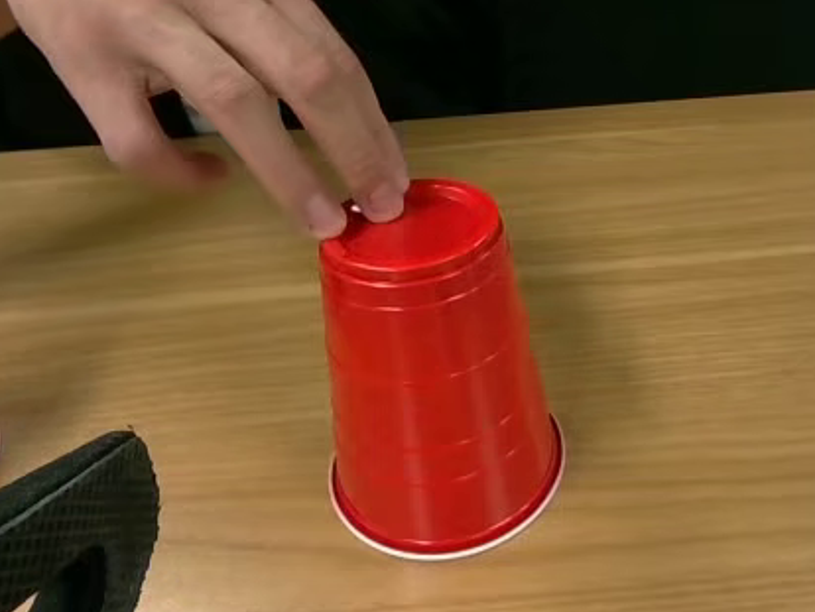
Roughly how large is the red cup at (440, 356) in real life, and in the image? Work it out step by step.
Real span ≈ 13.7 cm
Opposite edges: (432, 180), (451, 557)
Span in the image = √((451 - 432)² + (557 - 180)²) = 377 px
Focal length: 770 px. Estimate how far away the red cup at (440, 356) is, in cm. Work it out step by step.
Depth = focal length · real span / span in the image = 770 · 13.7 / 377 = 28.0 cm
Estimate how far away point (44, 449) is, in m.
0.34
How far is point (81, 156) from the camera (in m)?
0.62
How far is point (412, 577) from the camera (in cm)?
27.0
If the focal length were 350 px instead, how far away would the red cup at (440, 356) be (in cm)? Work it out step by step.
Depth = focal length · real span / span in the image = 350 · 13.7 / 377 = 12.7 cm
